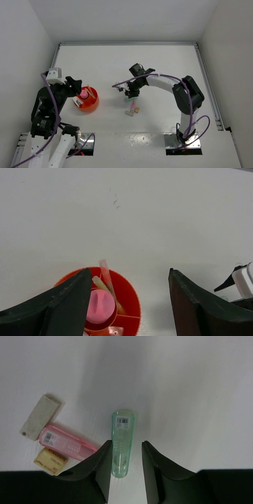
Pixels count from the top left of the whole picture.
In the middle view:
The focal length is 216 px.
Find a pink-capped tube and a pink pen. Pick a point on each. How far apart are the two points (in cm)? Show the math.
Pink-capped tube: pixel (100, 306), depth ≈ 27.1 cm
Pink pen: pixel (105, 272), depth ≈ 35.3 cm
Gap across the image ≈ 3.3 cm
Depth gap = 35.3 - 27.1 = 8.2 cm
Distance = √(gap across the image² + depth gap²) = √(3.3² + 8.2²) = 8.8 cm
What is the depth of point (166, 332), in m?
0.437
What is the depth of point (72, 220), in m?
0.488
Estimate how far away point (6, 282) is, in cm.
39.6
